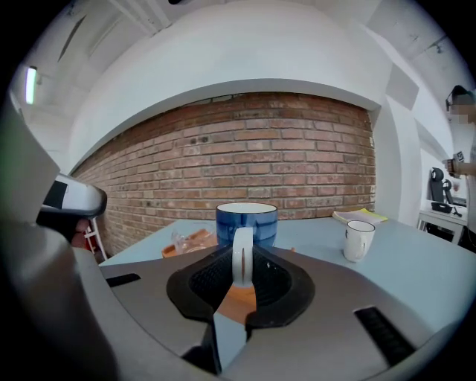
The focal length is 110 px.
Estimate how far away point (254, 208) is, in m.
0.146
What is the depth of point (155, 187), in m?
0.614
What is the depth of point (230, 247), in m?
0.095
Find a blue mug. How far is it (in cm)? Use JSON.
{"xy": [246, 221], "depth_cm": 11.1}
